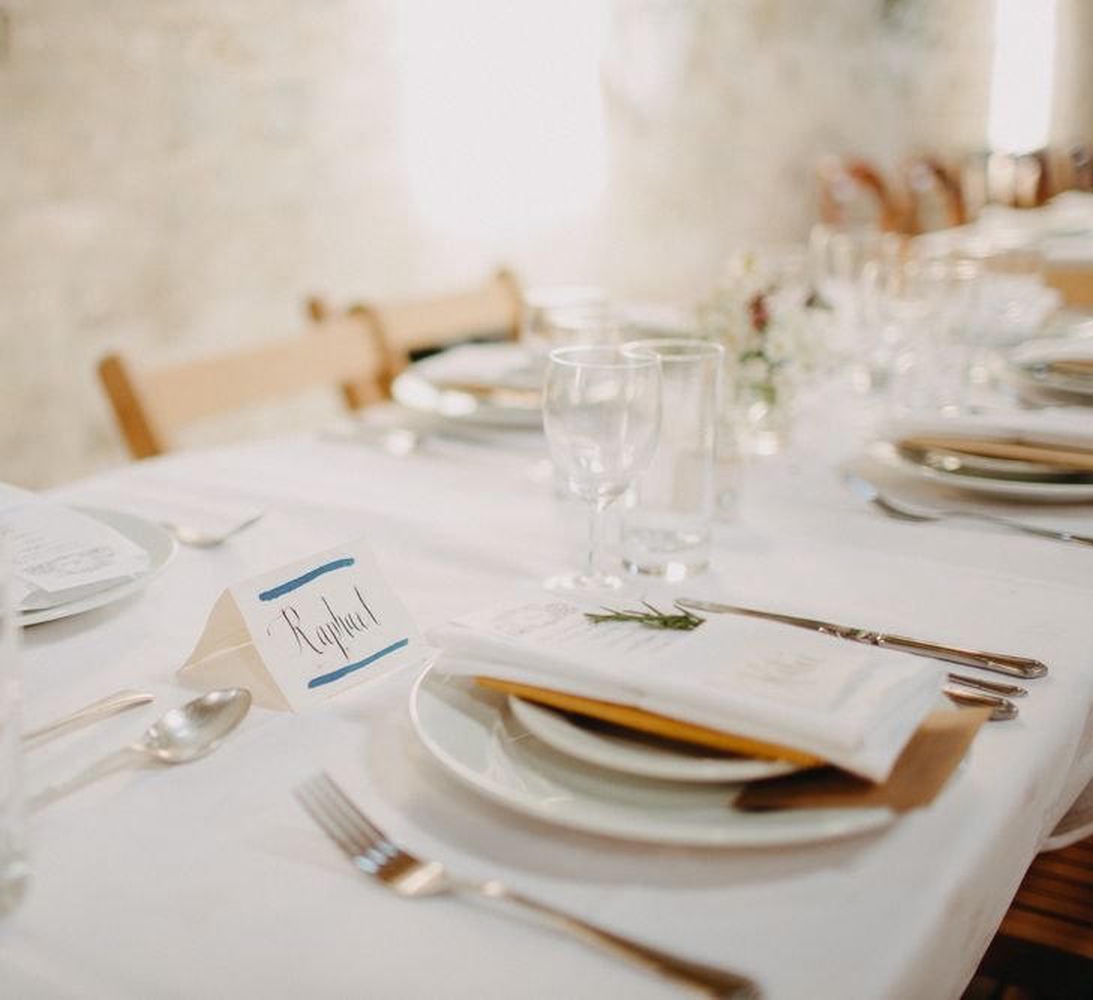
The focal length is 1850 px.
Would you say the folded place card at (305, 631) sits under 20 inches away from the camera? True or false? False.
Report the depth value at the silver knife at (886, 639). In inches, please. 36.2 inches.
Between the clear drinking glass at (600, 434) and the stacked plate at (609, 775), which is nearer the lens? The stacked plate.
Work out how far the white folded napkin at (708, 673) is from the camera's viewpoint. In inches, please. 31.4 inches.
